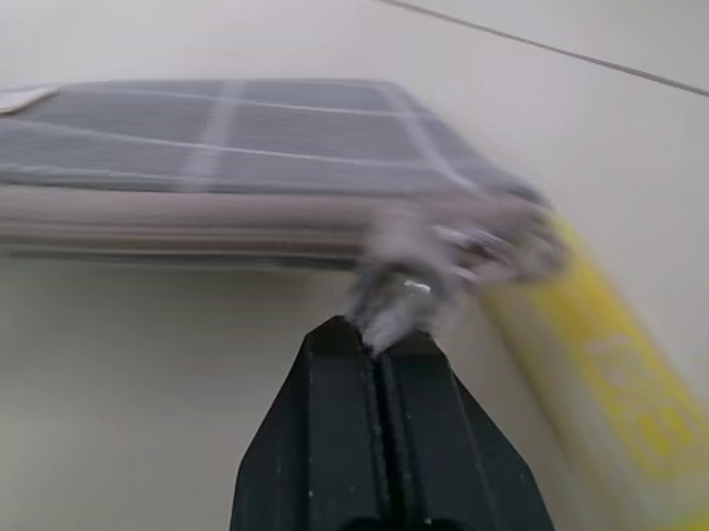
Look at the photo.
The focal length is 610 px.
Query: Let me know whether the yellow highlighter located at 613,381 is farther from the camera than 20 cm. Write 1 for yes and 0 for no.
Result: 0
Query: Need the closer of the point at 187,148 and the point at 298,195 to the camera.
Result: the point at 298,195
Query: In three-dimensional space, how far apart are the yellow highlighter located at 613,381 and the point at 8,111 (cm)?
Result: ~13.2 cm
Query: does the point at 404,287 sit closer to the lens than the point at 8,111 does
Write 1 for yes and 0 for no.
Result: 1
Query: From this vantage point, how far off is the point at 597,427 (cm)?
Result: ~11.7 cm
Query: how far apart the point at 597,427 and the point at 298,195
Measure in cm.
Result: ~7.4 cm
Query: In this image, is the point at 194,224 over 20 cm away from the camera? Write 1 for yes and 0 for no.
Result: 0
